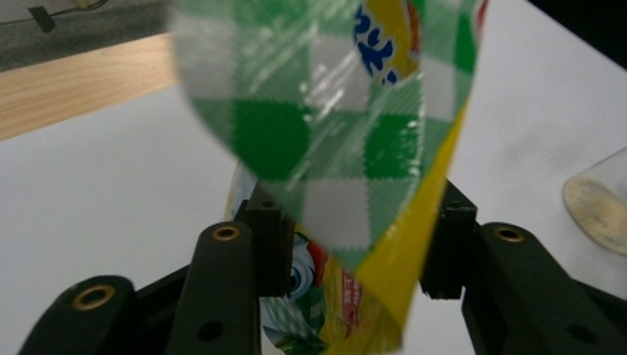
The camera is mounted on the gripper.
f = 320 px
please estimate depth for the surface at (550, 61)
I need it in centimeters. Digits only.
41.7
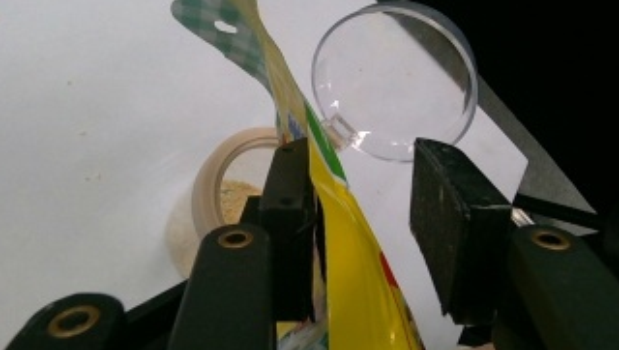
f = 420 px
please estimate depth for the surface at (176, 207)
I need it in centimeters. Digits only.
27.9
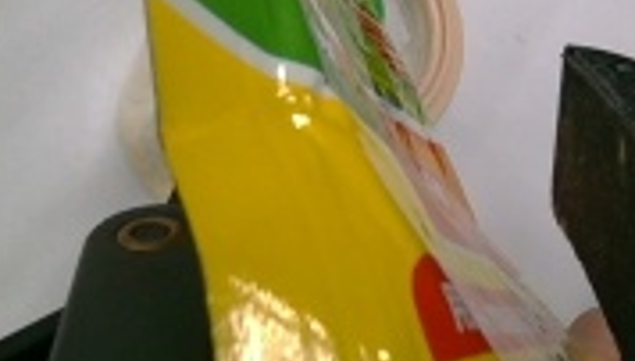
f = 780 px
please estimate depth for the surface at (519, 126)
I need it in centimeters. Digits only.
32.0
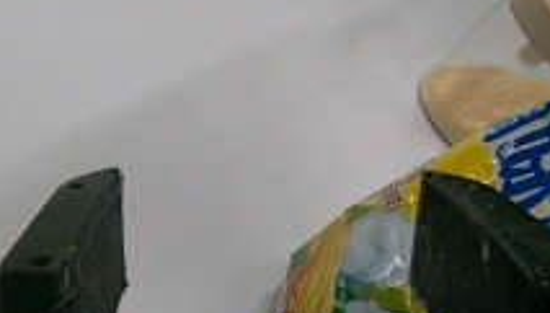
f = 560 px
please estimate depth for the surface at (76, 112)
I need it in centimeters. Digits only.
24.1
